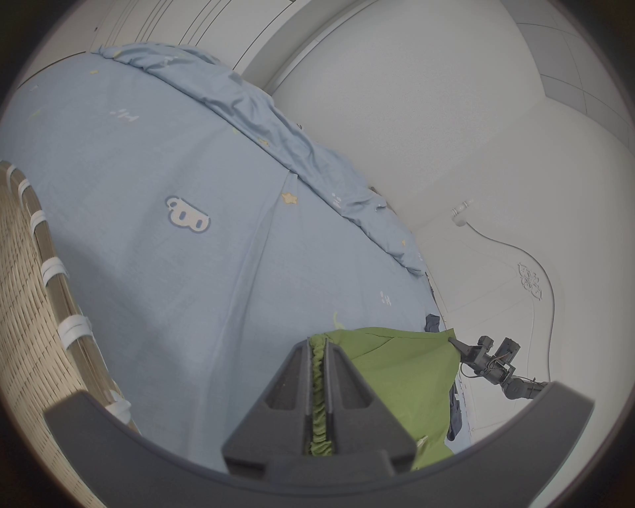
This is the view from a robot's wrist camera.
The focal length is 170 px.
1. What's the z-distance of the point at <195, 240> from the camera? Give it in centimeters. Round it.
14
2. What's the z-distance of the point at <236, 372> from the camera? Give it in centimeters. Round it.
11
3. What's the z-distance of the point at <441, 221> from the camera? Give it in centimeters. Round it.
112
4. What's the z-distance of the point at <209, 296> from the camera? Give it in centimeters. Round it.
13
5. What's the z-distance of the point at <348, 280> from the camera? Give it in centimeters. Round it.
30
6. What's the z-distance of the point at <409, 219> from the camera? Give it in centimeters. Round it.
145
